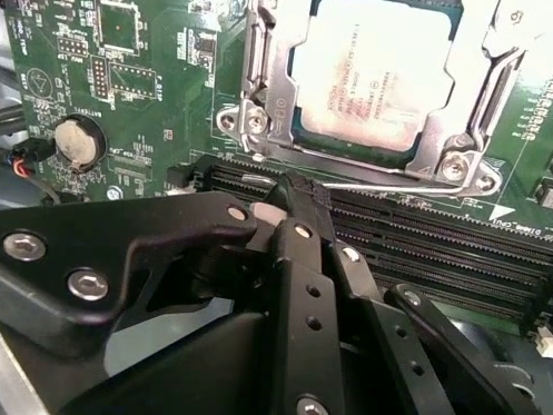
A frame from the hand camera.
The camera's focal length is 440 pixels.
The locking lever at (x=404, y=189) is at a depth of 16.0 cm.
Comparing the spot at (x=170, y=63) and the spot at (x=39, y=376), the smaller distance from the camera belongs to the spot at (x=39, y=376).
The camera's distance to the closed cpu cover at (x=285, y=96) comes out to 14.9 cm.
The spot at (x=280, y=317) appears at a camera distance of 8.0 cm.
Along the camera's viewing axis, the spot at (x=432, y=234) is 16.6 cm out.
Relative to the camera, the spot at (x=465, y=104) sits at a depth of 13.6 cm.
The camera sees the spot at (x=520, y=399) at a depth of 9.2 cm.
